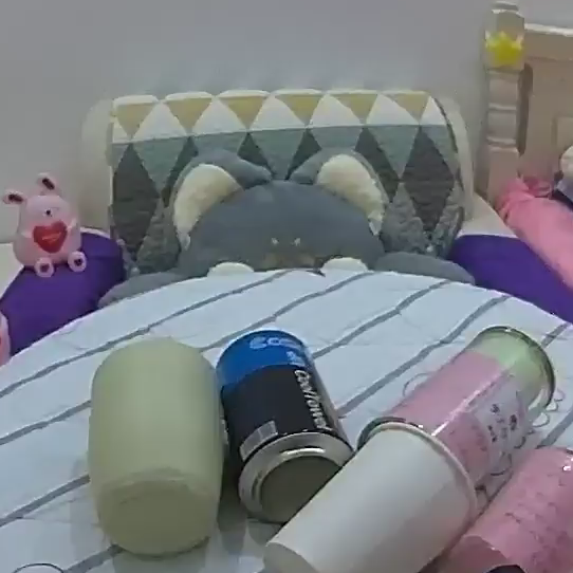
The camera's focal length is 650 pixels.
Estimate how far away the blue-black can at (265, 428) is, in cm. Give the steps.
Actual size ≈ 6.0 cm
Edges: (227, 446), (329, 399)
Size in pixels = √((329 − 227)² + (446 − 399)²) = 112 px
Depth = focal length × actual size ÷ size in pixels = 650 × 6.0 ÷ 112 = 34.8 cm
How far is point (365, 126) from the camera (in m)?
1.125
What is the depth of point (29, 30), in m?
1.184
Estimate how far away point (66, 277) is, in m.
1.010
